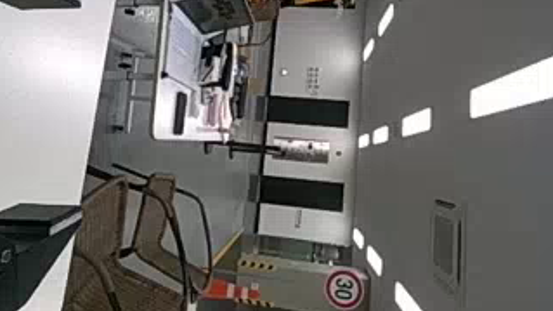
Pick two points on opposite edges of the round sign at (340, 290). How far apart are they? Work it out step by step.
Physical span ≈ 44.0 cm
Opposite edges: (325, 290), (363, 290)
Span in pixels = 363 - 325 = 38 px
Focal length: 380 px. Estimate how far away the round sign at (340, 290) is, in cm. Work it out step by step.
Distance = focal length * physical span / span in pixels = 380 * 44.0 / 38 = 440.0 cm
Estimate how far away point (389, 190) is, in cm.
631.6
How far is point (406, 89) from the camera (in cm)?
581.4
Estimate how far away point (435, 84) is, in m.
4.565
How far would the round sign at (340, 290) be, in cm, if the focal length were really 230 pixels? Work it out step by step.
Distance = focal length * physical span / span in pixels = 230 * 44.0 / 38 = 266.3 cm
